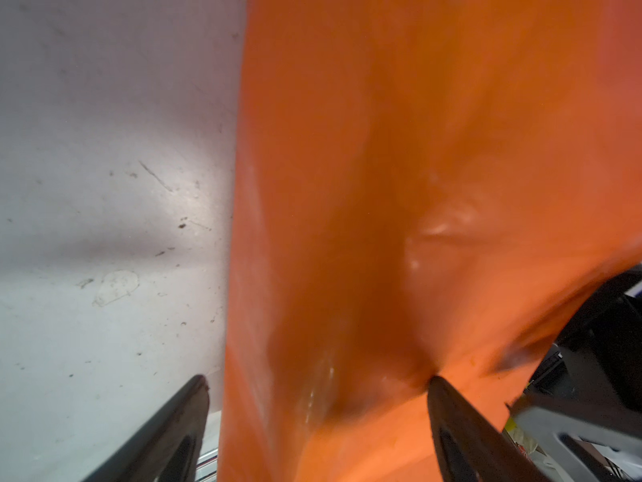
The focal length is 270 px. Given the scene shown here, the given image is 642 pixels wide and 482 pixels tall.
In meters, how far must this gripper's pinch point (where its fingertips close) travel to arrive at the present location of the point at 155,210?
0.09

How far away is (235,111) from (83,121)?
42 millimetres

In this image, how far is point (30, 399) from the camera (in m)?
0.12

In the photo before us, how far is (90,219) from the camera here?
90 millimetres

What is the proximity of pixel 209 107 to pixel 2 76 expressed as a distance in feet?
0.15

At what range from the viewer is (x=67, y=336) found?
109mm

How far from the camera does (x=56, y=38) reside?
0.07m

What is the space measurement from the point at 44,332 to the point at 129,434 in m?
0.09

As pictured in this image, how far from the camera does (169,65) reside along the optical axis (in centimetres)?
7.7

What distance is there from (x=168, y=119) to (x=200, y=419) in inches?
3.60

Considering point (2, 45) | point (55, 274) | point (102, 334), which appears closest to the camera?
point (2, 45)

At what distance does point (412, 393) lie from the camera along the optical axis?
10.5 centimetres

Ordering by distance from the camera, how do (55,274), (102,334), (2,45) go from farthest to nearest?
1. (102,334)
2. (55,274)
3. (2,45)

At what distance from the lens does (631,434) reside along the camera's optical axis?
3.68 inches

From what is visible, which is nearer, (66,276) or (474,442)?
(474,442)

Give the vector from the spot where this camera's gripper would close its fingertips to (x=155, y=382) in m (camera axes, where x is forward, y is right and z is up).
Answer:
(0.050, -0.089, -0.021)

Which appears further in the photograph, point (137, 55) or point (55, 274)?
point (55, 274)

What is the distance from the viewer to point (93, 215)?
0.09 m

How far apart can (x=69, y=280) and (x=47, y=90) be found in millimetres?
60

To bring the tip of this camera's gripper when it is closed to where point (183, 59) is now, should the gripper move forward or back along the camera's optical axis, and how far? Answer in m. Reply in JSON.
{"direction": "back", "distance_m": 0.018}

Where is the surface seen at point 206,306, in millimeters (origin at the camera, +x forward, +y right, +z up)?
(133, -56, -30)

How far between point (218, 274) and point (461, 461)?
11.0 cm

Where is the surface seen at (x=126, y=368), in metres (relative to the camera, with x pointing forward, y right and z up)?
(0.131, -0.094, -0.057)

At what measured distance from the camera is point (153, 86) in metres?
0.08

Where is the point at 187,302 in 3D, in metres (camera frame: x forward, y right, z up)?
(0.126, -0.062, -0.027)

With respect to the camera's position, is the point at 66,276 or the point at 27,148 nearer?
the point at 27,148

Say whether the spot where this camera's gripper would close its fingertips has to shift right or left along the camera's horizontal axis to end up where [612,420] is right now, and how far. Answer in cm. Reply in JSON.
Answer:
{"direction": "right", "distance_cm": 10.5}
